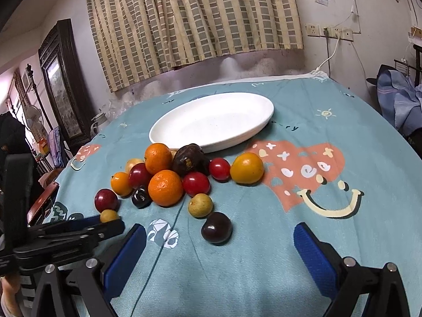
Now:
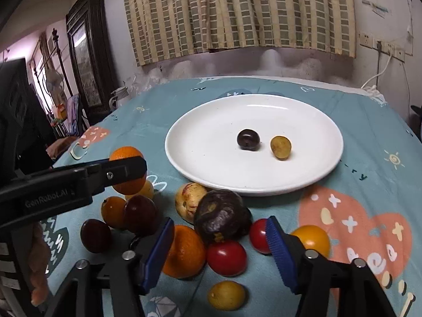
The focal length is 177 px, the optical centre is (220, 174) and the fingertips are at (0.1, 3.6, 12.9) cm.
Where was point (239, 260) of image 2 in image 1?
[204, 183]
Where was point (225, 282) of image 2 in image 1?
[197, 194]
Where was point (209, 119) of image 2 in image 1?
[179, 119]
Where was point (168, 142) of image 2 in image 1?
[152, 135]
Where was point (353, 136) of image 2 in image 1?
[289, 107]
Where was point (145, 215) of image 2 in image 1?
[144, 176]
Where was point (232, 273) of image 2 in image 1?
[201, 192]
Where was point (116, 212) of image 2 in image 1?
[122, 182]
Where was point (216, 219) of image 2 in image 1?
[185, 154]
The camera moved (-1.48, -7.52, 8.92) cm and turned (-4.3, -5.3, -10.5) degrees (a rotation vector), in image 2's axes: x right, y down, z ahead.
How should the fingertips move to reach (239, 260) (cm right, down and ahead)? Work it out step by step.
Same point in image 1: (204, 183)
Lens distortion: too large to triangulate
Estimated depth ~ 12.2 cm
Right of the camera ~ 1.4 cm
Down from the camera ~ 6.5 cm
From the fingertips = (right, down, depth) - fingertips = (1.4, 6.5, 12.2) - (0.1, 3.6, 12.9) = (1.3, 2.9, -0.7) cm
Between the fingers? no
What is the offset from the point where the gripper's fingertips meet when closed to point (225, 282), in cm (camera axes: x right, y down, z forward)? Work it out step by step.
Same point in image 1: (197, 194)
Lens distortion: too large to triangulate
Estimated depth ~ 11.2 cm
Right of the camera ~ 0.3 cm
Down from the camera ~ 7.9 cm
From the fingertips = (right, down, depth) - fingertips = (0.3, 7.9, 11.2) - (0.1, 3.6, 12.9) = (0.2, 4.3, -1.7) cm
Between the fingers? no
